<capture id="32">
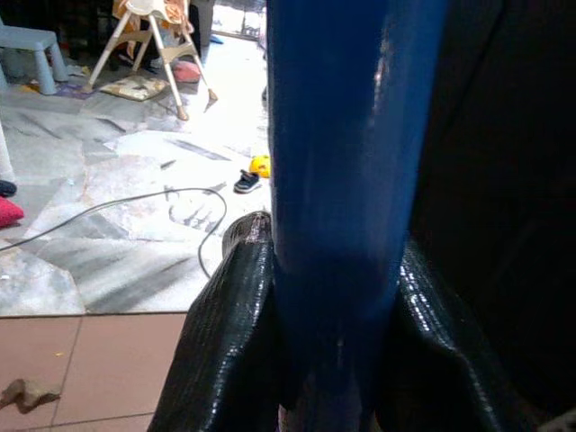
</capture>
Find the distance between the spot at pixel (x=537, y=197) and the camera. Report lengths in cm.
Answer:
82.8
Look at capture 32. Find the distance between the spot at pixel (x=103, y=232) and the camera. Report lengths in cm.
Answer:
123.6
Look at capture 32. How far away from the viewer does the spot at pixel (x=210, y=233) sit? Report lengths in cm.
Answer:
134.8
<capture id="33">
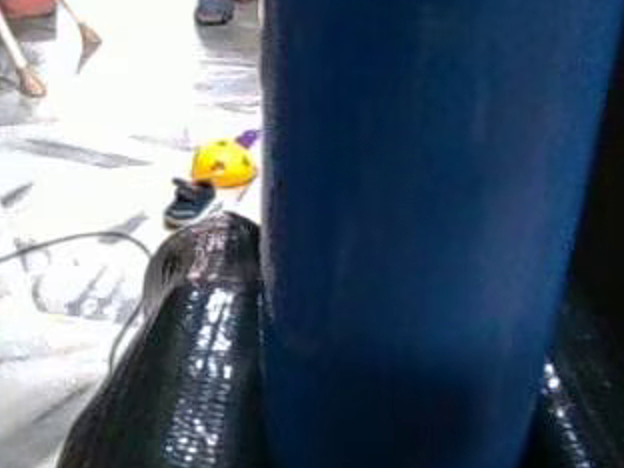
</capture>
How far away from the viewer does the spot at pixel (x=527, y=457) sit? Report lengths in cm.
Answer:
6.3
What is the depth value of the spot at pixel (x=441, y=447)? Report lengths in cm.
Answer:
5.8
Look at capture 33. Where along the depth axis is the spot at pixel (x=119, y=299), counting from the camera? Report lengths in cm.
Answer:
144.0
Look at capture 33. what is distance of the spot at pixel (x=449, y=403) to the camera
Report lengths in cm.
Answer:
5.7
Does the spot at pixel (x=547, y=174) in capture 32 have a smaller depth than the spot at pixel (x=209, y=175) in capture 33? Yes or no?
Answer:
Yes.
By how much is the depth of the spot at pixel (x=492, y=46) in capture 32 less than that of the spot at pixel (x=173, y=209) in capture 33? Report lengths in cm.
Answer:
91.7
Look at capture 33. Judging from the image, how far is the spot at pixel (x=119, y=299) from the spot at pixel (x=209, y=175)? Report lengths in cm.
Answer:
45.5
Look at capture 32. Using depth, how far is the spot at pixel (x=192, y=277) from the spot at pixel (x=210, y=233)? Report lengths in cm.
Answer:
23.2
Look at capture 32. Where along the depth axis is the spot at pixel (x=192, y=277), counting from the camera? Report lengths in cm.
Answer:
115.5
